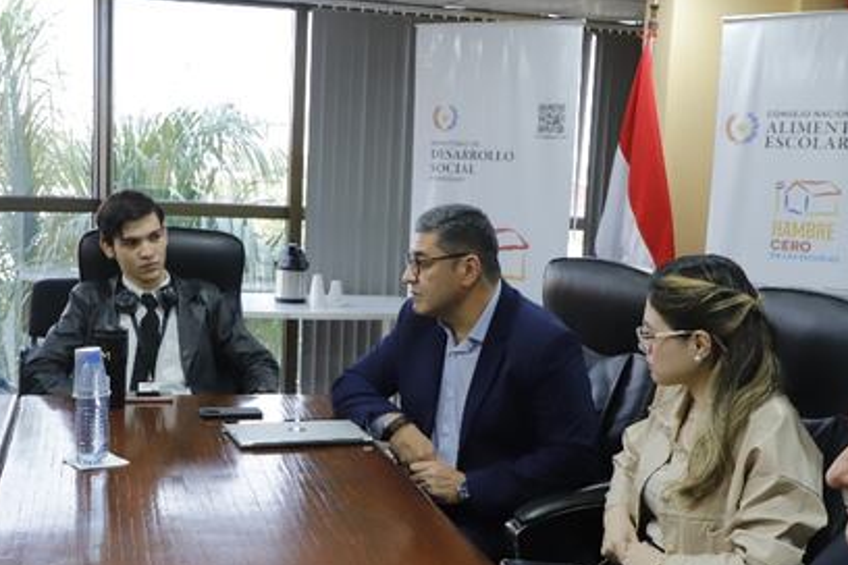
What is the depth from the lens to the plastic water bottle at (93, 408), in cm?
233.2
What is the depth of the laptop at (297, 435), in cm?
254.1
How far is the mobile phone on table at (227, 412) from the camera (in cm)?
280.5
